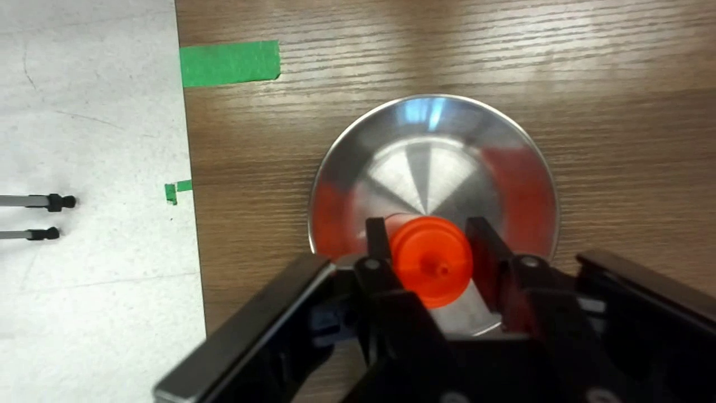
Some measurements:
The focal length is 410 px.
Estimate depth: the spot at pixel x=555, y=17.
25.2cm
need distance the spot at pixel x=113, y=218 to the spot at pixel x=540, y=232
98.1cm
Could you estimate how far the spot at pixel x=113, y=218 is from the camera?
95.0cm
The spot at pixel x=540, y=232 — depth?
23.7cm
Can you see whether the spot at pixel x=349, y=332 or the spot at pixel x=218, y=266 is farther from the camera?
The spot at pixel x=218, y=266
